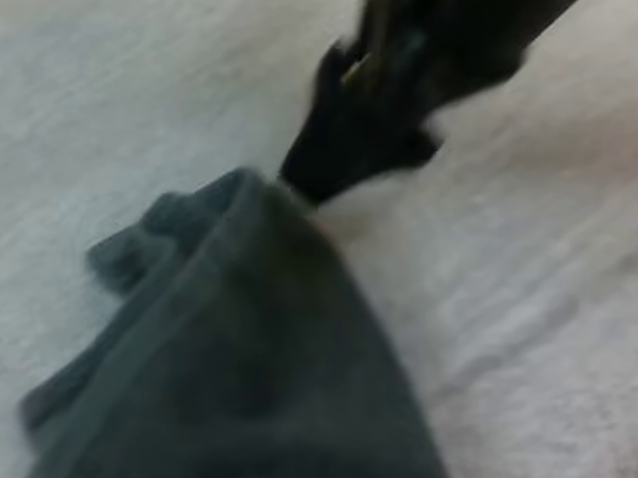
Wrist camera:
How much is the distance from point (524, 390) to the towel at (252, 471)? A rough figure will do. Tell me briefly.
Around 0.13 m, point to point.
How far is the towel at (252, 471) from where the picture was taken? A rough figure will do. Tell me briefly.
Close to 0.38 m.
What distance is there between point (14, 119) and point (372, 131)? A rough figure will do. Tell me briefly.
Looks like 0.18 m.
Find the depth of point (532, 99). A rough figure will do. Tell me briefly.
Looks like 0.55 m.
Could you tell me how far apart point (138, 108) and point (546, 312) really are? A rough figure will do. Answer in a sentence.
It's about 0.21 m.
